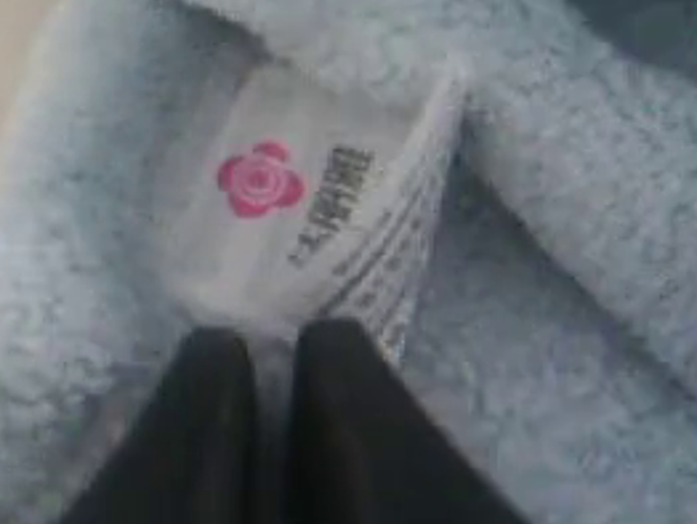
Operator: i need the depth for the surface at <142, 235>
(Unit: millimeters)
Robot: 133 mm.
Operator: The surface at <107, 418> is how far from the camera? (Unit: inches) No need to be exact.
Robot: 5 in.
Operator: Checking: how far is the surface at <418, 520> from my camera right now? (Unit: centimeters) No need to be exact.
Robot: 8 cm.
